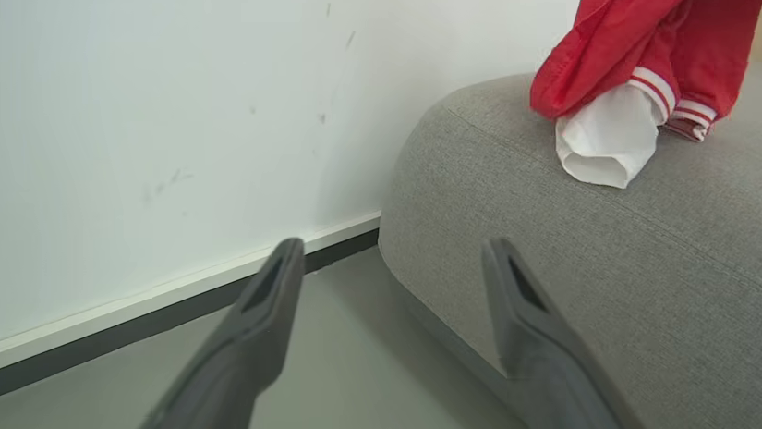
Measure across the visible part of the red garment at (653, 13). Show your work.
True size ≈ 14.2 cm
Edge pixels: (580, 3), (753, 28)
Size in the image = sqrt((753 - 580)^2 + (28 - 3)^2) = 175 px
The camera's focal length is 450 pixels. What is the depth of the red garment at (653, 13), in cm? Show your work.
Depth = focal length * true size / size in the image = 450 * 14.2 / 175 = 36.5 cm
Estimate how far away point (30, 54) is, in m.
0.323
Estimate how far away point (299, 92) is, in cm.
50.1
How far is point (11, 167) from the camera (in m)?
0.353
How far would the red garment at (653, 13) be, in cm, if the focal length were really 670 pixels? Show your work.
Depth = focal length * true size / size in the image = 670 * 14.2 / 175 = 54.4 cm
